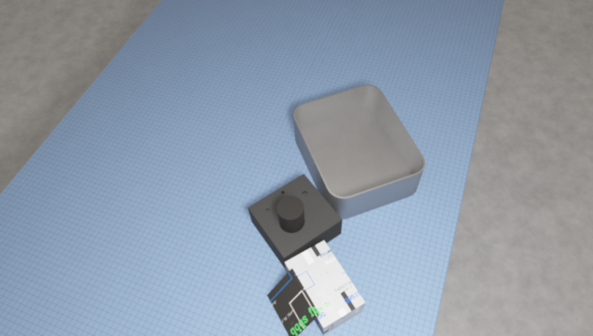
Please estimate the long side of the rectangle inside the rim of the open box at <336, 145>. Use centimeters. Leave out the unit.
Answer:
24
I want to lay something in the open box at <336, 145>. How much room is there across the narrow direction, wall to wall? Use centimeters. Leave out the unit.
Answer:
19
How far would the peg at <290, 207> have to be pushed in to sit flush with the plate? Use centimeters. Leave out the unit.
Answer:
5
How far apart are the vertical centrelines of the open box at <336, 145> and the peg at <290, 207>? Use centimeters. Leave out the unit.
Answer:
21
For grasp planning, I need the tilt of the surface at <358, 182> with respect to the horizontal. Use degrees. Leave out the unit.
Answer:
0
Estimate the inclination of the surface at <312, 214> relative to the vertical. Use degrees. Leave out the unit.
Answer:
90
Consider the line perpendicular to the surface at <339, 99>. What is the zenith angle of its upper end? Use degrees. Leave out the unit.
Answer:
90
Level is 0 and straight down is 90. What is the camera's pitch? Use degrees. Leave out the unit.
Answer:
57
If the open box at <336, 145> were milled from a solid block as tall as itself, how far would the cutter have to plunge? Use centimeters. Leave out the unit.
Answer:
8
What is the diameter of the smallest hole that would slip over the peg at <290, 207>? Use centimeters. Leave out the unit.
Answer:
5
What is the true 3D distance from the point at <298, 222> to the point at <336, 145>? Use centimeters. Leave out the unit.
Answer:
26
